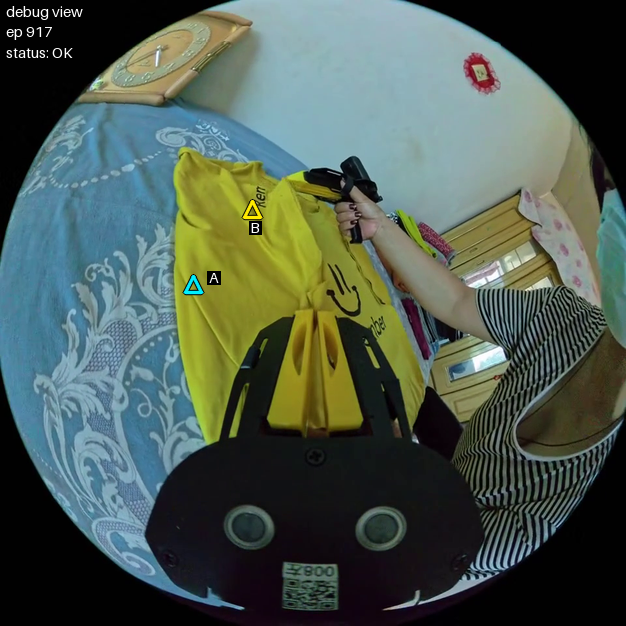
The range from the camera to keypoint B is thirty-six centimetres.
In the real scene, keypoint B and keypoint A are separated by twenty-five centimetres, point to point.
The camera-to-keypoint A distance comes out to twenty-one centimetres.
